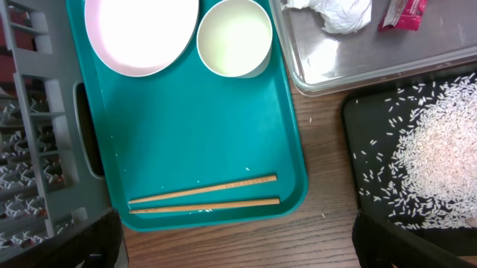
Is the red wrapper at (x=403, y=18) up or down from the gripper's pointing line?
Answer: up
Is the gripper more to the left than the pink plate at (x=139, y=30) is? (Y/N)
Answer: N
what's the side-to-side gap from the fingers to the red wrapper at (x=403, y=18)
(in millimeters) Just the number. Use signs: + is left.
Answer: -158
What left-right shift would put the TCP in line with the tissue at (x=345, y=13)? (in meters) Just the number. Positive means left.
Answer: -0.112
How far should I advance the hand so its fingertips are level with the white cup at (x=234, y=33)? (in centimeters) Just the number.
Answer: 19.0
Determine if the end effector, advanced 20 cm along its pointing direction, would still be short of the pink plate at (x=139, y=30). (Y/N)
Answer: Y
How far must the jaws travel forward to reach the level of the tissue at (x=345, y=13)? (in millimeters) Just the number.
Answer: 207
